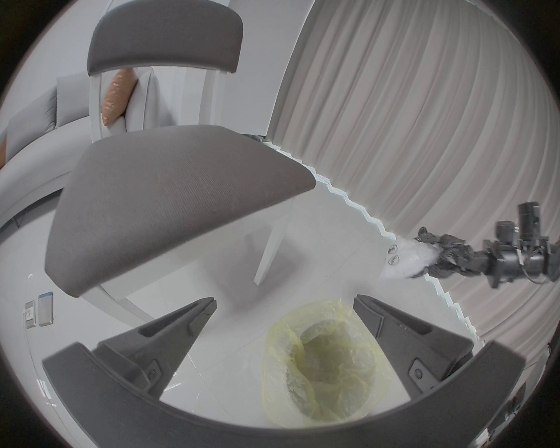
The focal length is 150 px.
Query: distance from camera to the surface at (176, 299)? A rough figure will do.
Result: About 40cm.
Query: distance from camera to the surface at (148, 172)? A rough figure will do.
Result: About 14cm.
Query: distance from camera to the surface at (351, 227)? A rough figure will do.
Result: About 104cm.
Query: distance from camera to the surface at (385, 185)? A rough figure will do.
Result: About 109cm.
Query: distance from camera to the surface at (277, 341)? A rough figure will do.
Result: About 23cm.
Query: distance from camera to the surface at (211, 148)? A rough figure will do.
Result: About 22cm.
